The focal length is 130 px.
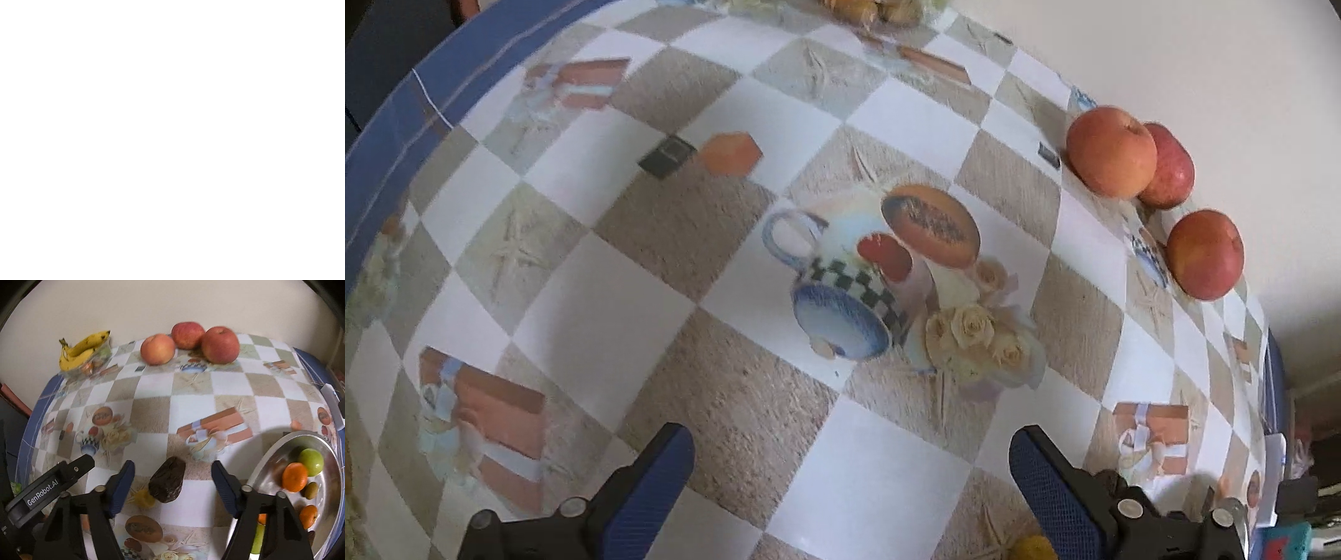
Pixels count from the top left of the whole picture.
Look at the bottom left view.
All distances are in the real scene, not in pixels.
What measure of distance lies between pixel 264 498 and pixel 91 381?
15.57 inches

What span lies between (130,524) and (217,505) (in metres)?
0.117

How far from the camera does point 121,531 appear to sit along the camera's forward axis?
132 millimetres

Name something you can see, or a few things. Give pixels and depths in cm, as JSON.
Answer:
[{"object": "dark fruit", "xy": [168, 480], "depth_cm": 13.1}, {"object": "desk", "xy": [190, 407], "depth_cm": 18.8}]

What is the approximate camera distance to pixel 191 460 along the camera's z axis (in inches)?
6.36

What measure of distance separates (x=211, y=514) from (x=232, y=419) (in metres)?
0.125

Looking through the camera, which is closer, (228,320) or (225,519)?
(225,519)

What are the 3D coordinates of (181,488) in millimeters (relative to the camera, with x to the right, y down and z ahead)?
(10, 68, 138)

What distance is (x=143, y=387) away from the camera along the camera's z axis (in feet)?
0.739

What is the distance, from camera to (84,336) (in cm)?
29.8

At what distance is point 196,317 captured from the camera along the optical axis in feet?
0.845

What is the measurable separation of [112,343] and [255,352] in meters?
0.423

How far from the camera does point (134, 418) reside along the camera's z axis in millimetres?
203

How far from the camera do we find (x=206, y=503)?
0.136 metres

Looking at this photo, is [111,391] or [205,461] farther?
[111,391]

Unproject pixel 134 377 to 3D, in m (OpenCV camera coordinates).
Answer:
(-0.075, -0.102, 0.246)

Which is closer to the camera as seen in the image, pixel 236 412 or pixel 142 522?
pixel 142 522

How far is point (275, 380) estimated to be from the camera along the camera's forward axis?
17.8 cm
